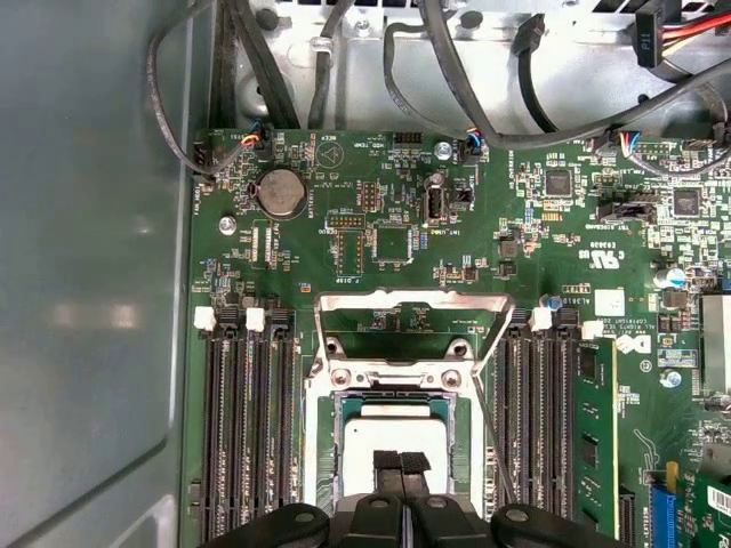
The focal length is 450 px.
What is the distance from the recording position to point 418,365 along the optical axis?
187 millimetres

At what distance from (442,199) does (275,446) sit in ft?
0.411

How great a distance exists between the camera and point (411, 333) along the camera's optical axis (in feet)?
0.642

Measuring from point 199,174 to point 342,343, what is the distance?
0.309ft

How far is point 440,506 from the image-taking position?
0.104 metres

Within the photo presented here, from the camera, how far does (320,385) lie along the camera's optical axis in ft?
0.629

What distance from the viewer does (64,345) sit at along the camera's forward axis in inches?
4.67

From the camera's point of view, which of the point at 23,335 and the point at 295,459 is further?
the point at 295,459

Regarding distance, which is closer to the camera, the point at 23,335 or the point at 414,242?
the point at 23,335

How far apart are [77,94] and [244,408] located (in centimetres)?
12.9

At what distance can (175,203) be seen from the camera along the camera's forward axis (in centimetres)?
18.9

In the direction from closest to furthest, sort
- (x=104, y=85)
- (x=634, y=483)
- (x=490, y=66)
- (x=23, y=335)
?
(x=23, y=335) → (x=104, y=85) → (x=634, y=483) → (x=490, y=66)

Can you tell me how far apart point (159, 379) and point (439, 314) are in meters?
0.116

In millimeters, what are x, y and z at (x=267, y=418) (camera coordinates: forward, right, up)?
(191, -41, -59)

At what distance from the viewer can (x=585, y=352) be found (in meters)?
0.182

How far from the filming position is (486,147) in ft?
0.661

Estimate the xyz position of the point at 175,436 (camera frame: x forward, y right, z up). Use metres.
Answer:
(0.188, -0.080, -0.065)

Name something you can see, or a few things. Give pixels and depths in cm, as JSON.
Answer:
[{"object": "green motherboard", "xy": [378, 240], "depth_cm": 19.8}, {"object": "cpu cover", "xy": [414, 303], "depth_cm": 19.4}]
